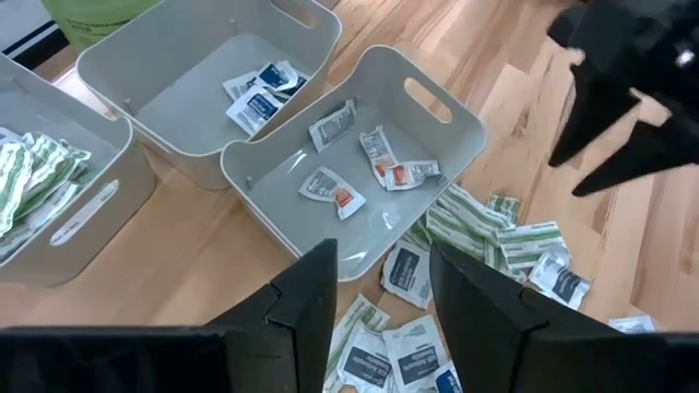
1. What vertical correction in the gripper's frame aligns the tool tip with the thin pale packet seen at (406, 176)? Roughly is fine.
5 cm down
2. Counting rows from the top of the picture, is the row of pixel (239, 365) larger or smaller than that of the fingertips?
larger
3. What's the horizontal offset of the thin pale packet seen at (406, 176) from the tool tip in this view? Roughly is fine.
4 cm right
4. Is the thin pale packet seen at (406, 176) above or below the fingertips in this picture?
above
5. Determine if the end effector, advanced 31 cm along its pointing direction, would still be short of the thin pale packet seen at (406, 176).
no
